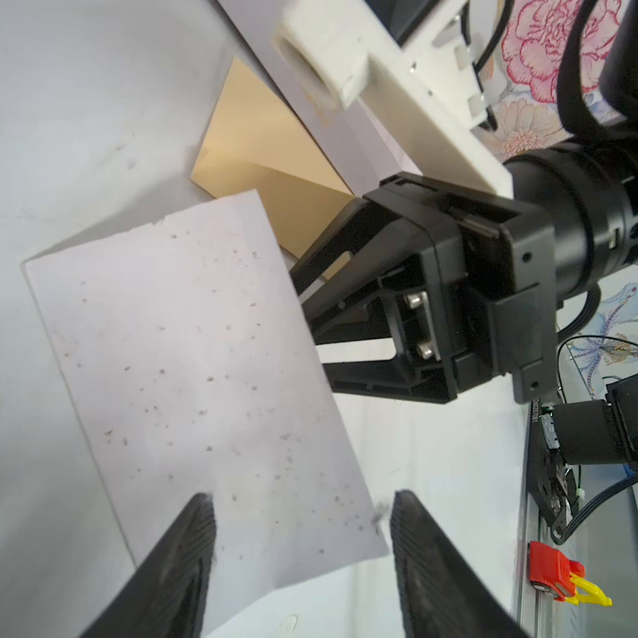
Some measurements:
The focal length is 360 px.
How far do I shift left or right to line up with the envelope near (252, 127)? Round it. left by 3 centimeters
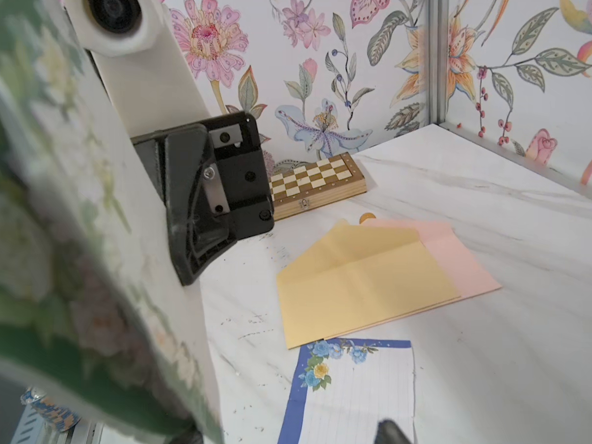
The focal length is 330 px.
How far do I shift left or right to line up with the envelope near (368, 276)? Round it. right by 11 centimeters
